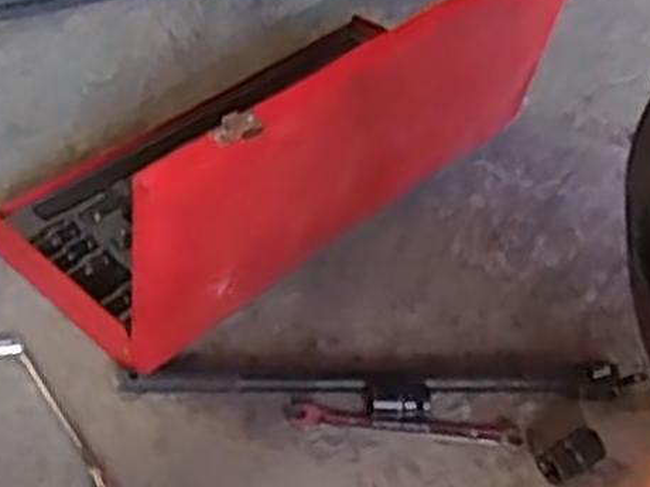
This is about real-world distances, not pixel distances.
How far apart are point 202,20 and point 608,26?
0.457 meters

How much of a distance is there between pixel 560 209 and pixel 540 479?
0.284 meters

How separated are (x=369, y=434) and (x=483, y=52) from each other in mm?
310

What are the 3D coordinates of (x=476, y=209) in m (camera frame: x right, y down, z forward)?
(0.128, -0.029, 0.893)

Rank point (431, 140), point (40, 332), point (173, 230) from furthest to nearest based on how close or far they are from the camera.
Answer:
point (431, 140), point (40, 332), point (173, 230)

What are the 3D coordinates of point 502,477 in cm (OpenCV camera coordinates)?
(11.7, 15.6, 69.4)

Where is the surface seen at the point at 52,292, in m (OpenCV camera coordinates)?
(-0.207, 0.038, 0.769)

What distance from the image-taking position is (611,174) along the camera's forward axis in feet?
3.120

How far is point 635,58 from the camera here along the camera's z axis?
108.4cm

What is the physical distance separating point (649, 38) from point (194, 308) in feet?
2.156

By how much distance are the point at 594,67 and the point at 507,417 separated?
47.7 centimetres

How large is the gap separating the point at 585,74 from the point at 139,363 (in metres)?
0.578

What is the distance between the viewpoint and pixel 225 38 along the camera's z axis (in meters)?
1.086

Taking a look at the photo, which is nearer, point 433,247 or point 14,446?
point 14,446

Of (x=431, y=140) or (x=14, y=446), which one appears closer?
(x=14, y=446)

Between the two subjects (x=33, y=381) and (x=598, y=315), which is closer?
(x=33, y=381)

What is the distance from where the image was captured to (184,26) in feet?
3.498

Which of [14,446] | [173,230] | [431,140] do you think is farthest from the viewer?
[431,140]

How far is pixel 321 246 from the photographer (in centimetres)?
82.7

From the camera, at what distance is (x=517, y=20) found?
0.814 meters

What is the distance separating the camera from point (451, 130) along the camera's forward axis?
0.870 meters

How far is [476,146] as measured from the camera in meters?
0.939

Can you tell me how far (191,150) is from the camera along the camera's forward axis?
59.9 cm
